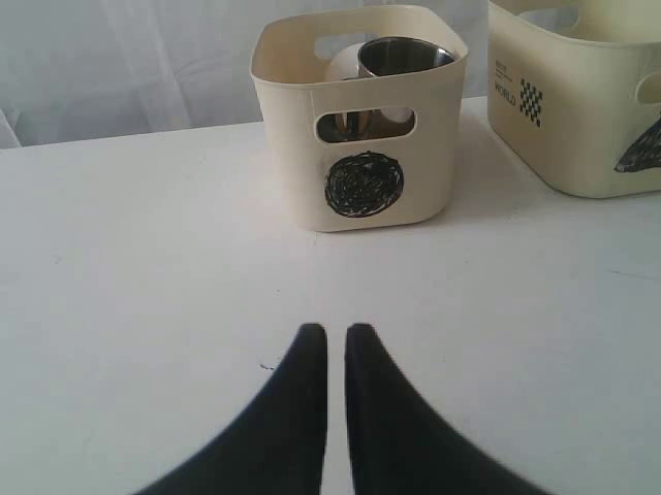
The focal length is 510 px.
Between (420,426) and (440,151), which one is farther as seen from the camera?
(440,151)

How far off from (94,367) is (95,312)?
61 millimetres

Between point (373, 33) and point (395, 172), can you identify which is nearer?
point (395, 172)

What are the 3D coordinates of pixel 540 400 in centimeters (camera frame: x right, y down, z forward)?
(13.0, 10.8, 31.5)

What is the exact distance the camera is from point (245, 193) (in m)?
0.555

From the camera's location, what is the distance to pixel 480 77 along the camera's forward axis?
2.421 ft

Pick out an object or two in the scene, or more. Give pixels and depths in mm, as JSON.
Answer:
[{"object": "circle bin", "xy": [300, 155], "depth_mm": 403}]

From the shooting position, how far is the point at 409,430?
71 mm

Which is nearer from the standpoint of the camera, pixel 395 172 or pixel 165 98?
pixel 395 172

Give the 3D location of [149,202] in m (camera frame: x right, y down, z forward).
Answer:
(-0.196, -0.024, 0.558)

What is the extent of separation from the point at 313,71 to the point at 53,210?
333 millimetres

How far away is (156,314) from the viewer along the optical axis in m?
0.411

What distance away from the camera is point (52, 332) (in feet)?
1.329

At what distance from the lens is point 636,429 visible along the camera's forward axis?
0.964 ft

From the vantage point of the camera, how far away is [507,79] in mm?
523

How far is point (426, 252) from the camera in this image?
0.439m

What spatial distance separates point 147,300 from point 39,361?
0.282 feet

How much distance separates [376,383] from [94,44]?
0.756m
